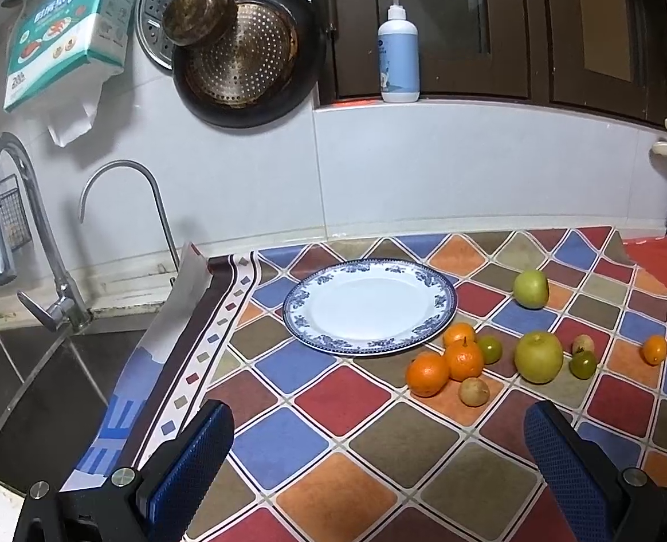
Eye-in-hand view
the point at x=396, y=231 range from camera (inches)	21.8
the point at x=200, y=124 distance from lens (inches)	19.2
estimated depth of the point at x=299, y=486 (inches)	9.2
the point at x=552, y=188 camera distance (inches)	19.9
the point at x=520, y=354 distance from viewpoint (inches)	11.2
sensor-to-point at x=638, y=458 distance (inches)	7.0
